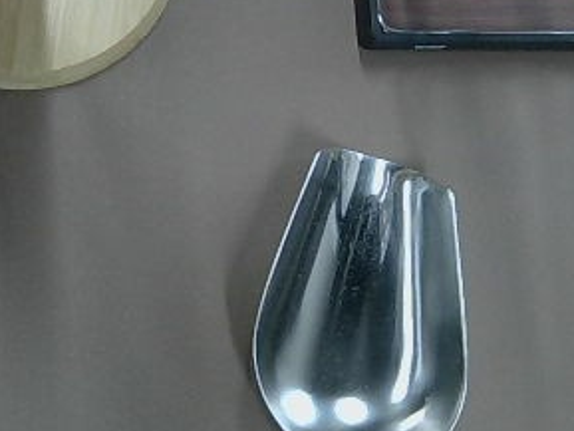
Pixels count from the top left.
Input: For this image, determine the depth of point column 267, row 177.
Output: 42.9 cm
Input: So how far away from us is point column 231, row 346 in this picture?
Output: 41.5 cm
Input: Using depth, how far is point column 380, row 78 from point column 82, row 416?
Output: 21.2 cm
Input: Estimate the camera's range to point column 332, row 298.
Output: 40.9 cm
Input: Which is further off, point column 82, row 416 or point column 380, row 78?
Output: point column 380, row 78
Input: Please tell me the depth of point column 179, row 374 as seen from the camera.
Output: 40.6 cm
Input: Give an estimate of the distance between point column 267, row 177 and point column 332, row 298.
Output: 6.5 cm
